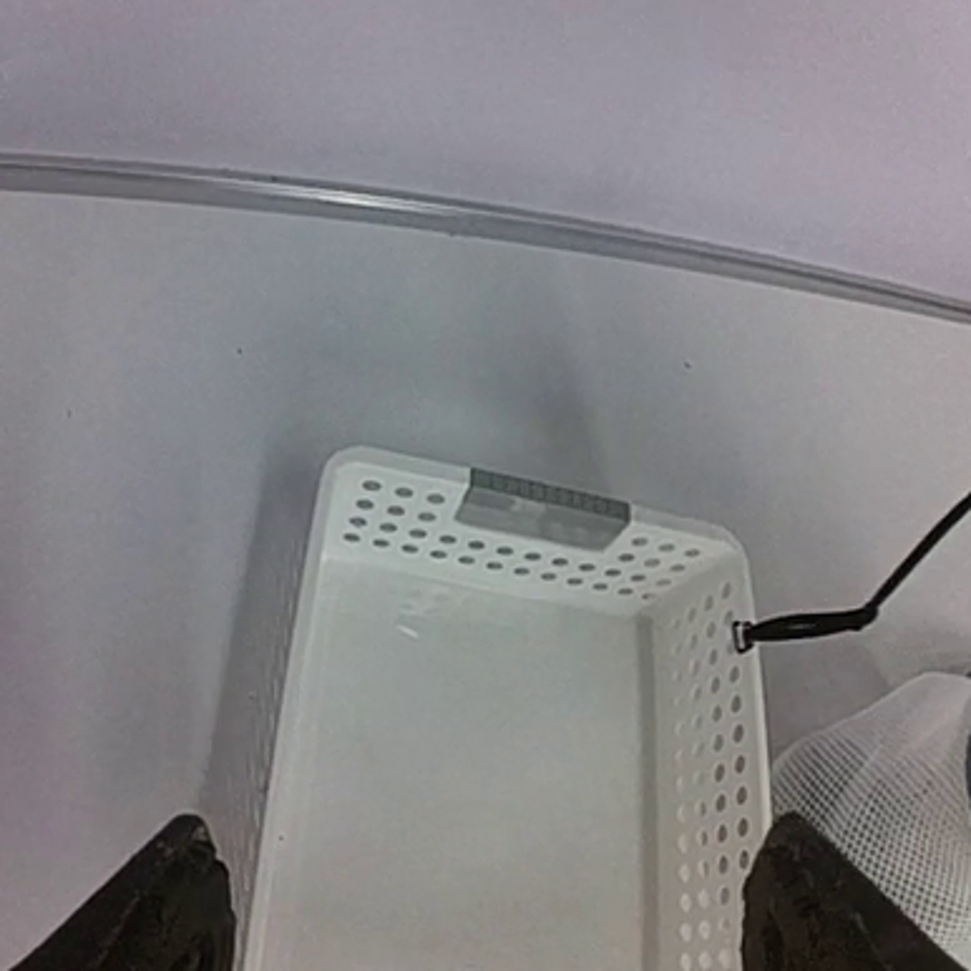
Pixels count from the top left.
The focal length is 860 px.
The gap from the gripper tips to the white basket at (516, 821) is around 31.7 centimeters.
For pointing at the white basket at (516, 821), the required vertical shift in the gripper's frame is down.
